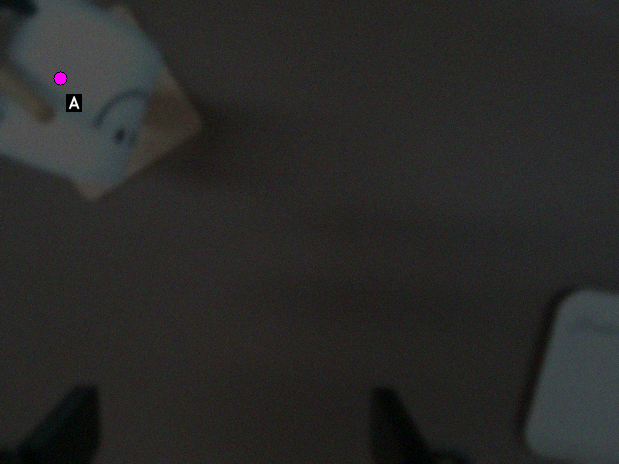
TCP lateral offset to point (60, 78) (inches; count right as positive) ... -3.8
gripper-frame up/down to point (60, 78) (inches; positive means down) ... -5.4
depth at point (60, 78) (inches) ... 9.4
